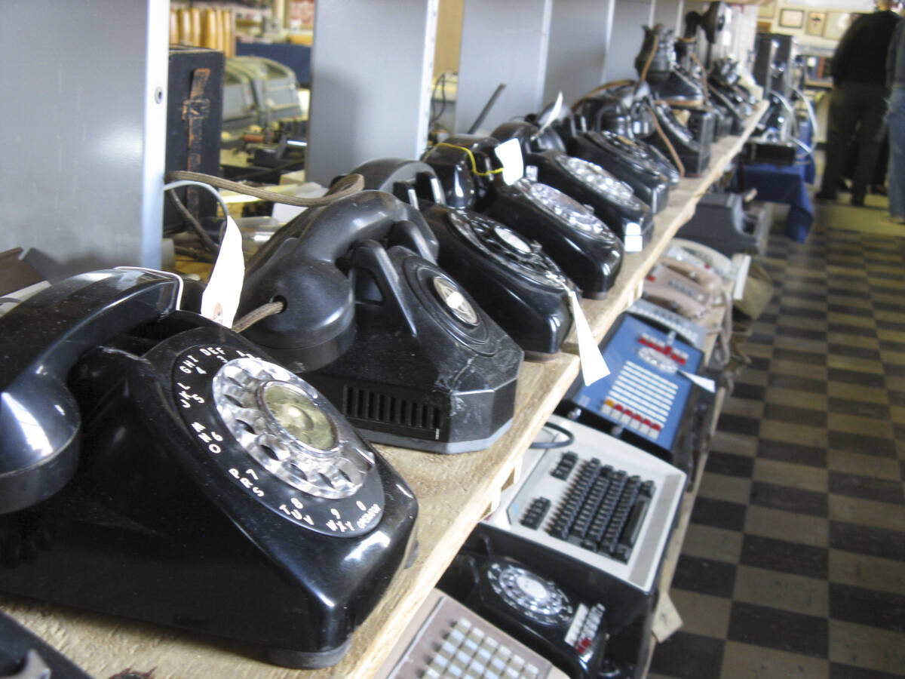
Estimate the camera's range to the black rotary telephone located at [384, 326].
About 1.32 m.
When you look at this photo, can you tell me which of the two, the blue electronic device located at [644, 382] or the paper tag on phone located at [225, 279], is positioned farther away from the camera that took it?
The blue electronic device.
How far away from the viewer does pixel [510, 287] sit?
About 1.48 m.
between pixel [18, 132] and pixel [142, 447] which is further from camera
Pixel [18, 132].
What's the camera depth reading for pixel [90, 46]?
About 1.35 m.
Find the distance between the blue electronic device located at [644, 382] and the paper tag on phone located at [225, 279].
About 1.19 m.
